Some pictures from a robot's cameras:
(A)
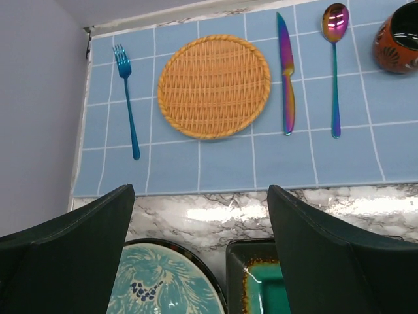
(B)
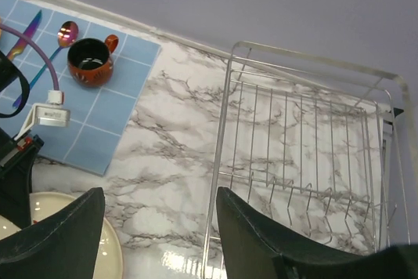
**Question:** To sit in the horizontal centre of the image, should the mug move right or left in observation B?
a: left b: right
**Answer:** b

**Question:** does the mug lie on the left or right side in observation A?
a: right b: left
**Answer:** a

